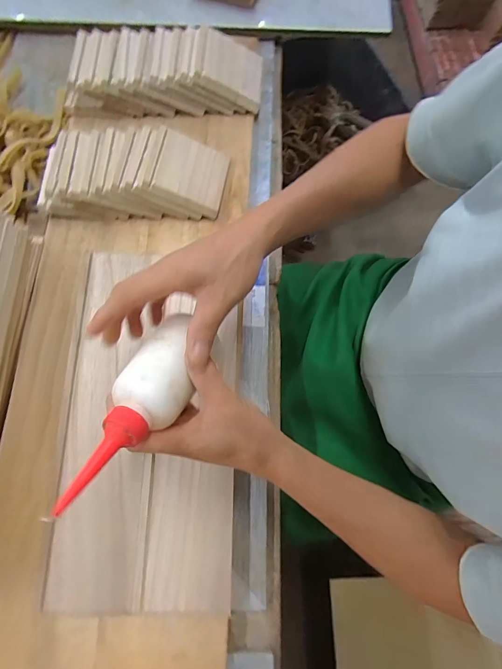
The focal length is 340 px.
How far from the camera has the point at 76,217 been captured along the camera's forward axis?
0.437m

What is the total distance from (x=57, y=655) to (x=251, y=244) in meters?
0.417

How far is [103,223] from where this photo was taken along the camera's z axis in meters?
0.441

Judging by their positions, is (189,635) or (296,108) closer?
(189,635)

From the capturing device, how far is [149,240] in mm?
432

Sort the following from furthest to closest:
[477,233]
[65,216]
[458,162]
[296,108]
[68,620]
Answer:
[296,108]
[65,216]
[68,620]
[458,162]
[477,233]

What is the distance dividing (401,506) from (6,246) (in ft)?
1.560

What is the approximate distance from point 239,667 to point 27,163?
0.616m

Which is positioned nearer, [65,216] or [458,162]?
[458,162]

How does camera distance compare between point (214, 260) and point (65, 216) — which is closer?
point (214, 260)

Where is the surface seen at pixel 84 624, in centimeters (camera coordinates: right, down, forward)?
(-16.1, 28.0, 33.0)

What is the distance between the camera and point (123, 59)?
1.564 feet

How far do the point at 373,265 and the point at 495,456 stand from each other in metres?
0.304

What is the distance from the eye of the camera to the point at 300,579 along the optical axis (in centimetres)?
100.2

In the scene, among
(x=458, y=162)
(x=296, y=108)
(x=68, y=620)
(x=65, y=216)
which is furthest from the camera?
(x=296, y=108)

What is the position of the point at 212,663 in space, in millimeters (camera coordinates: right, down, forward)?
(-37, 309, 321)

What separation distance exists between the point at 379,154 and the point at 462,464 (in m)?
0.284

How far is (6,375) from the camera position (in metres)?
0.372

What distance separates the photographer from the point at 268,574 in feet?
1.163

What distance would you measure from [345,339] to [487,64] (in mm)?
282

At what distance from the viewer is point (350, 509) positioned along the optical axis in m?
0.277

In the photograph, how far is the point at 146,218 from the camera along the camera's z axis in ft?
1.437

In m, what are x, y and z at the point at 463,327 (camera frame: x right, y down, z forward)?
(0.147, -0.005, 0.235)
